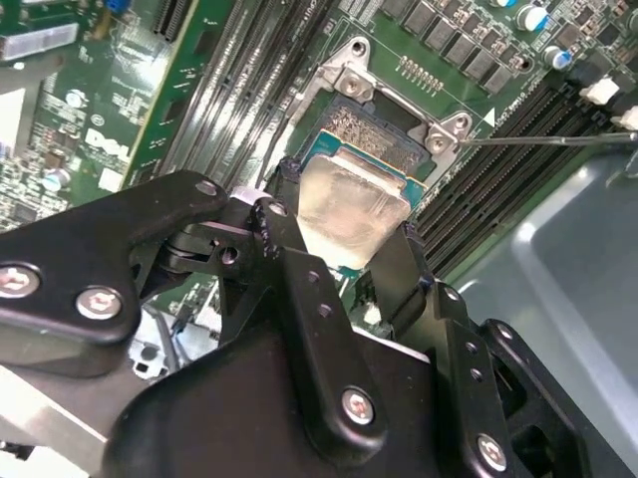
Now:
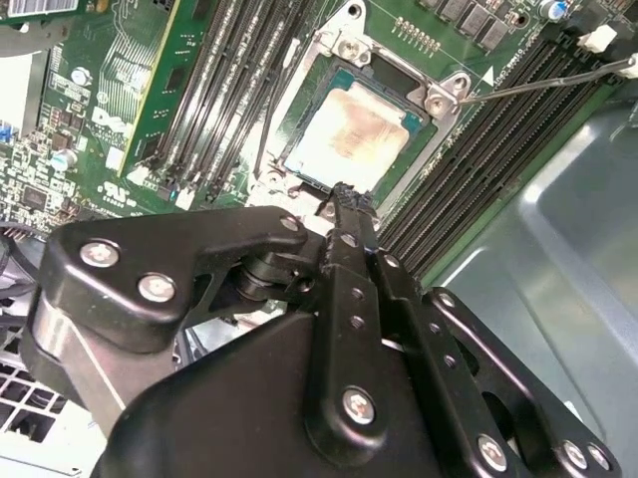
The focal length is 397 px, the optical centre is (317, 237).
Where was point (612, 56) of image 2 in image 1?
[613, 108]
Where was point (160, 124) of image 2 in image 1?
[157, 153]
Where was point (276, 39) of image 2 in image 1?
[278, 72]
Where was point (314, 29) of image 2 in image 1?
[317, 64]
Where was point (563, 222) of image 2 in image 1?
[556, 265]
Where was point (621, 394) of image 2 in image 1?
hidden
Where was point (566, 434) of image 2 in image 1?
on the gripper
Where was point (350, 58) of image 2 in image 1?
[352, 95]
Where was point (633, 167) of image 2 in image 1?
[627, 218]
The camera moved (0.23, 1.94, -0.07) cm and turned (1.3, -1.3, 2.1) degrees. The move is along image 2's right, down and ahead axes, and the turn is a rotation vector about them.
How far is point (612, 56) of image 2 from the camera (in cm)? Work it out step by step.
Match in image 1: (613, 108)
Lens distortion: small
Corrected for the turn = (613, 108) rotated by (-1.3, 1.3, -2.1) degrees = (620, 105)
Disparity in y = 105 - 56 = 49 px
Pixels from centre = 105 - 237 = -132 px
Depth = (focal length × move down - pixels from centre × move ahead) / disparity = (397 × 1.94 - (-132) × (-0.07)) / 49 = (770.18 - 9.24) / 49 = 760.94 / 49 = 15.5 cm
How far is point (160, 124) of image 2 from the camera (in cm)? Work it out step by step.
Match in image 1: (157, 153)
Lens distortion: small
Corrected for the turn = (157, 153) rotated by (-1.3, 1.3, -2.1) degrees = (165, 169)
Disparity in y = 169 - 124 = 45 px
Pixels from centre = 169 - 237 = -68 px
Depth = (focal length × move down - pixels from centre × move ahead) / disparity = (397 × 1.94 - (-68) × (-0.07)) / 45 = (770.18 - 4.76) / 45 = 765.42 / 45 = 17.0 cm
